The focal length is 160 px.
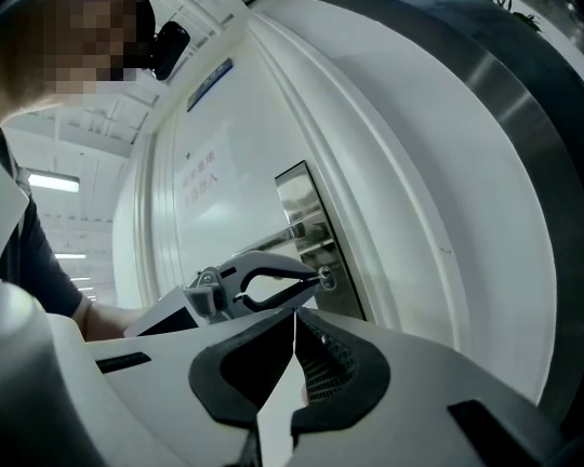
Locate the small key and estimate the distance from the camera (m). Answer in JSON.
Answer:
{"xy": [329, 276], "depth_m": 0.245}

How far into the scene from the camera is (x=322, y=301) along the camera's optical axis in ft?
0.81

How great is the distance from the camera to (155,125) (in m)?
0.70

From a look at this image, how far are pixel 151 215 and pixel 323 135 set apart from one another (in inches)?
31.52

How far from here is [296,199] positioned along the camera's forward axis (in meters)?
0.28

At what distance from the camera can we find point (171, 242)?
0.50 meters

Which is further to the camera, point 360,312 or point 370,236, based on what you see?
point 360,312

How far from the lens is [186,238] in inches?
17.57

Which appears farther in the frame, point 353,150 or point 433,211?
point 353,150

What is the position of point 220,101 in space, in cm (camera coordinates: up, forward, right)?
(44.5, 42.7, -24.0)

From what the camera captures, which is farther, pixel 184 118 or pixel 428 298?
pixel 184 118

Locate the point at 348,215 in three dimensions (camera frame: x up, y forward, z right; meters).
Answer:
(0.024, 0.214, 0.077)

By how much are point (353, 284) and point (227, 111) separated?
550 mm

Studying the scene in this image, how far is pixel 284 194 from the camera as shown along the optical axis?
291mm

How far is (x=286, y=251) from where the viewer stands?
0.939 feet

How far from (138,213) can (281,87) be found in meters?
0.83

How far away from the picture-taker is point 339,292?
0.24 m

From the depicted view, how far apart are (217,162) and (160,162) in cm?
51.2

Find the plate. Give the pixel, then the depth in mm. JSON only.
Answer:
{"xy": [314, 224], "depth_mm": 261}
